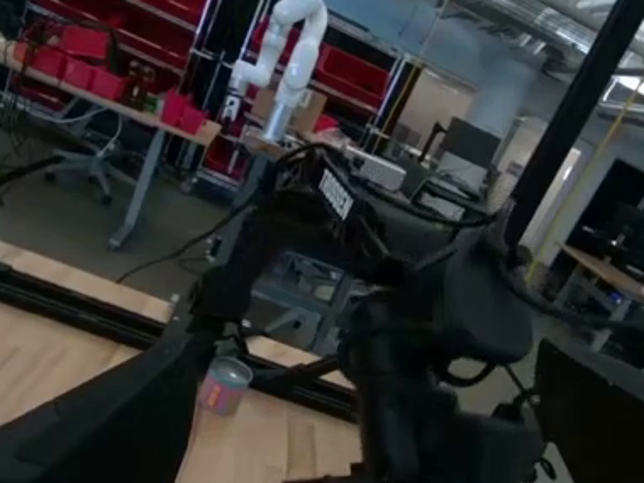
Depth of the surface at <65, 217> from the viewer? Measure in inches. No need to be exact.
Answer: 130 in.
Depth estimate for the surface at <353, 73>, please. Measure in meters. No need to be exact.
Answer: 4.67 m.
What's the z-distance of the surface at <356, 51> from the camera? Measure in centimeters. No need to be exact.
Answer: 469 cm.
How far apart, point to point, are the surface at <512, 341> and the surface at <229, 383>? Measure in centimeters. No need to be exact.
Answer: 55 cm.
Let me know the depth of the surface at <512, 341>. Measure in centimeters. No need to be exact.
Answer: 31 cm.
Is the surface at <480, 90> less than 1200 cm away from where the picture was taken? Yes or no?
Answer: Yes.
